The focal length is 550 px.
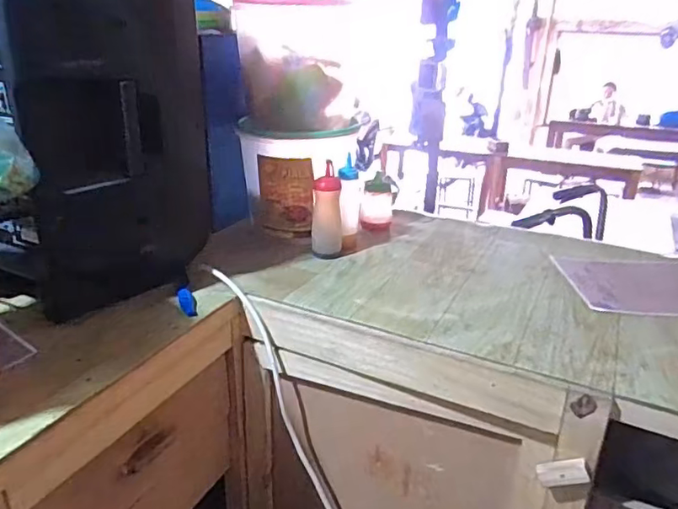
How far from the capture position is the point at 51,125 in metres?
0.728

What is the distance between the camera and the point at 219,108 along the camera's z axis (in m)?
1.148

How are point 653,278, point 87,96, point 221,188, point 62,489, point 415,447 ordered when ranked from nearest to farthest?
point 62,489 < point 87,96 < point 415,447 < point 653,278 < point 221,188

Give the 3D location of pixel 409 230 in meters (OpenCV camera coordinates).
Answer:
(0.160, -0.055, 1.271)

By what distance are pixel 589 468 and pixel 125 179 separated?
2.545 ft

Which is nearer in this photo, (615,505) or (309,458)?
(615,505)

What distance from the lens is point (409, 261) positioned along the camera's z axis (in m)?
1.109

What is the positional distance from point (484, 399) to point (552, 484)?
141 mm

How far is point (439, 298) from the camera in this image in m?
0.965

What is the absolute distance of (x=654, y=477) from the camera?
106.4 centimetres

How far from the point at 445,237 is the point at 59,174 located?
0.788m

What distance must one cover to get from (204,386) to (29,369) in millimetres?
275

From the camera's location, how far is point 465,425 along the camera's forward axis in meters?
0.866

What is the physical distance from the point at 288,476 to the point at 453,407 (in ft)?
1.285

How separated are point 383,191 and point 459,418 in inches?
22.21

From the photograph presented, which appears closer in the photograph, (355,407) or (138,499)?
(138,499)

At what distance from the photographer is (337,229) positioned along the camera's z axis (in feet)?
3.603

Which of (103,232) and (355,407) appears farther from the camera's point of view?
(355,407)

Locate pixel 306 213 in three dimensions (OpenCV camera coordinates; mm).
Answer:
(-64, -81, 1102)

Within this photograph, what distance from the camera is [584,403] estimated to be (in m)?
0.738

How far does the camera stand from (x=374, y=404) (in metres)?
0.927

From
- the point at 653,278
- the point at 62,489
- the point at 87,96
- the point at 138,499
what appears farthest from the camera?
the point at 653,278

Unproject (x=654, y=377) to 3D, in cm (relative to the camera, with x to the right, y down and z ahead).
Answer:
(42.6, 16.6, 76.9)
